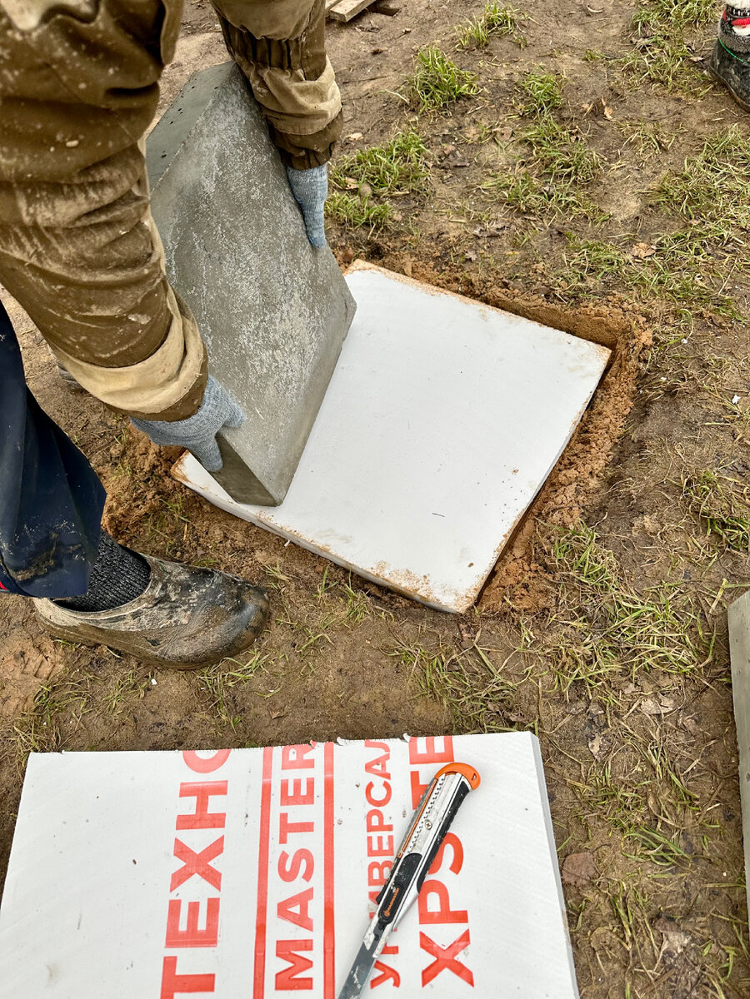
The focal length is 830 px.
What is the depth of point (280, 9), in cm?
84.5
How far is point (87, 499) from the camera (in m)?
0.908
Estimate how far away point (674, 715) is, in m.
1.017
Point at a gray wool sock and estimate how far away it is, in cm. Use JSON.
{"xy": [112, 579], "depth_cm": 101.1}
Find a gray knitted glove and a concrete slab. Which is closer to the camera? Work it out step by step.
Gray knitted glove: pixel (199, 425), depth: about 91.6 cm
Concrete slab: pixel (245, 275), depth: about 101.6 cm
Depths: 91.6 < 101.6
Closer to the camera: gray knitted glove
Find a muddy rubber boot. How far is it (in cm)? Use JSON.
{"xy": [170, 618], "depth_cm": 106.9}
